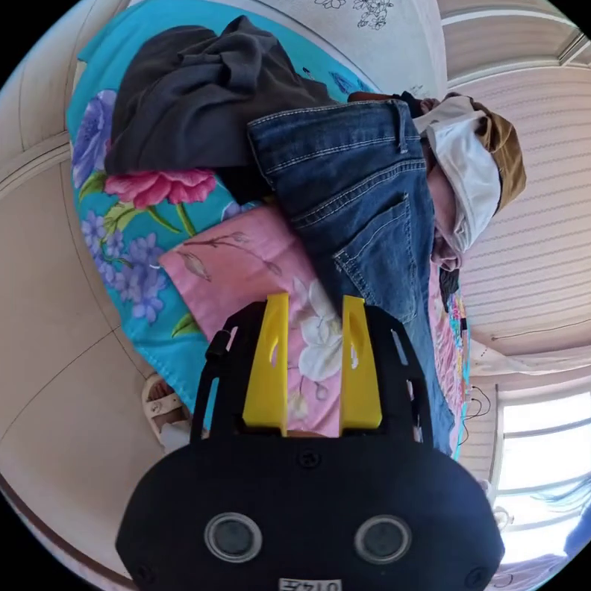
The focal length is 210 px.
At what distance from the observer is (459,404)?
108.7 centimetres

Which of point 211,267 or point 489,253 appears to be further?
point 489,253

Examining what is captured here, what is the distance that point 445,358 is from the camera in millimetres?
783

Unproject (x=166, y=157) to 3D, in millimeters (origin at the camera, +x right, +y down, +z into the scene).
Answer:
(-120, -123, 146)

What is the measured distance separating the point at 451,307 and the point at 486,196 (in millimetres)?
1085

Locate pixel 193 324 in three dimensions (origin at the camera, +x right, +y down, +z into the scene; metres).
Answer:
(-0.101, 0.028, 0.195)

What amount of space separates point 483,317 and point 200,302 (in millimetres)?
2881

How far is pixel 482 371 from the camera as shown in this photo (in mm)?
1863

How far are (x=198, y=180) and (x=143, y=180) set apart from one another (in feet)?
0.191

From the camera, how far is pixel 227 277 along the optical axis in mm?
191

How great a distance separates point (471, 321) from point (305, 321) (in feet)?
9.105

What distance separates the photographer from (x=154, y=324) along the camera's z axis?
18.8 cm

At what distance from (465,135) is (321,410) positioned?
0.482 m

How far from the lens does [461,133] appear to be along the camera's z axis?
21.1 cm

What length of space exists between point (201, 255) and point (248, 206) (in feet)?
0.252

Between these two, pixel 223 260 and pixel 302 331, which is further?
pixel 302 331

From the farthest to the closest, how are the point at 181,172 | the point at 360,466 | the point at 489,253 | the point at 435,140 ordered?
the point at 489,253 > the point at 435,140 > the point at 181,172 > the point at 360,466

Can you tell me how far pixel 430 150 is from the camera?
0.255 m

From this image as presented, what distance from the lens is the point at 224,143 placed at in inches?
6.59

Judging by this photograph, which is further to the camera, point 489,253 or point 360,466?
point 489,253

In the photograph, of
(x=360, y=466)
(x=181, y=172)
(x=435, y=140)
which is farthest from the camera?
(x=435, y=140)

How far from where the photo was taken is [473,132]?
20.4 centimetres

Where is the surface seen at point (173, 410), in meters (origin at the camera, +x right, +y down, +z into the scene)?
(-0.417, 0.379, 0.585)
